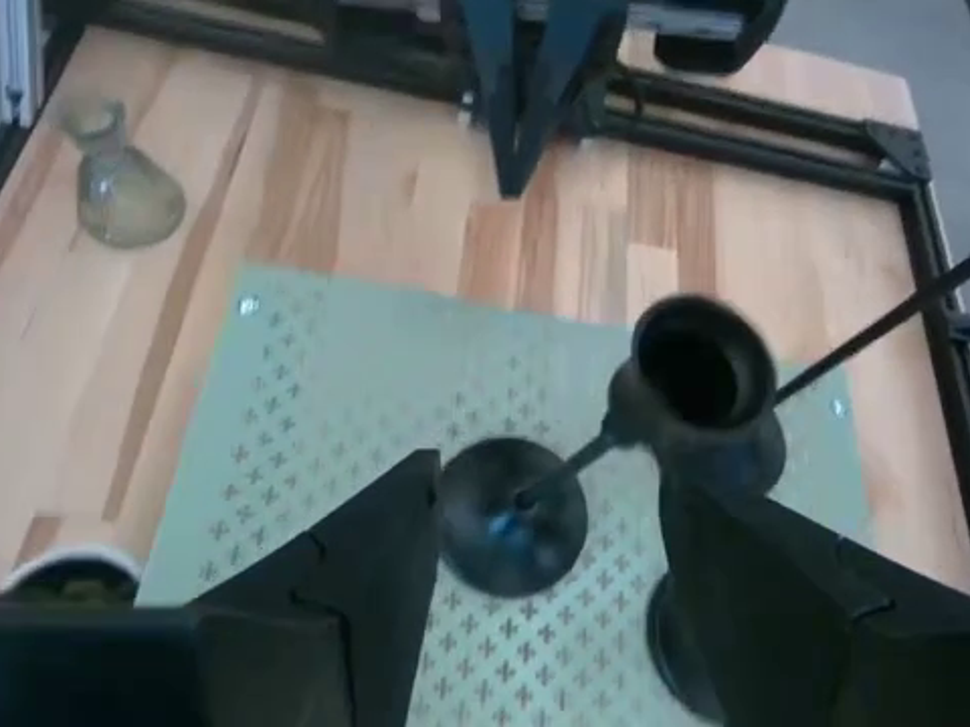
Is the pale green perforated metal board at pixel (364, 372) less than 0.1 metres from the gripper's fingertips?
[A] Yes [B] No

B

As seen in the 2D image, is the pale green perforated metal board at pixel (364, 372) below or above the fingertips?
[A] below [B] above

B

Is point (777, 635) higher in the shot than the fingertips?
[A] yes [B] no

B

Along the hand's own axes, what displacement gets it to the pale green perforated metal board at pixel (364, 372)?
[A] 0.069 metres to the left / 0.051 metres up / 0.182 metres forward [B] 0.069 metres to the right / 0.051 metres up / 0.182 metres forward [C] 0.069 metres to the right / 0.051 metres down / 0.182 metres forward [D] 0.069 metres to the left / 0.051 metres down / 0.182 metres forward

D

